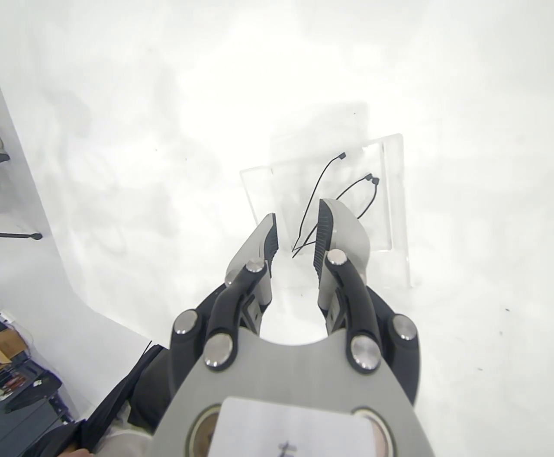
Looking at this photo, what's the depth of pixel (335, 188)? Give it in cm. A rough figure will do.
15
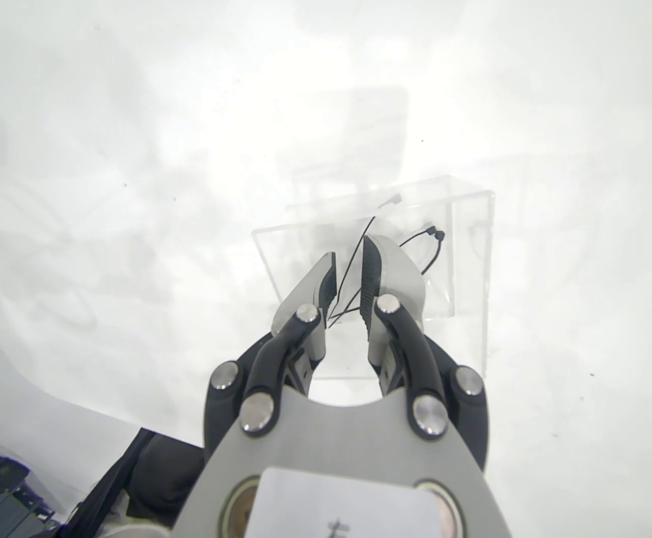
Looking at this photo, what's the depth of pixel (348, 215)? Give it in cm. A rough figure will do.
13
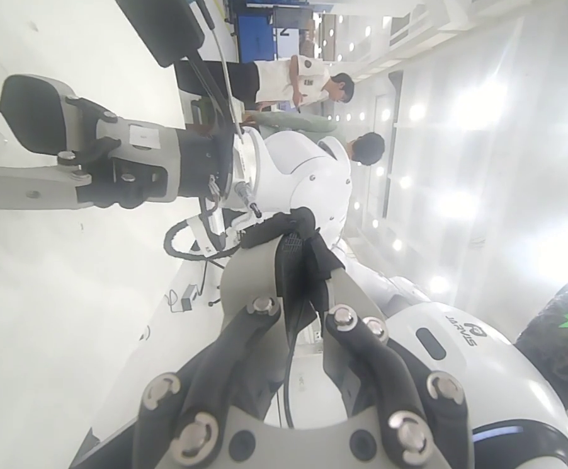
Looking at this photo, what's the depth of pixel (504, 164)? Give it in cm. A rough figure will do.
369
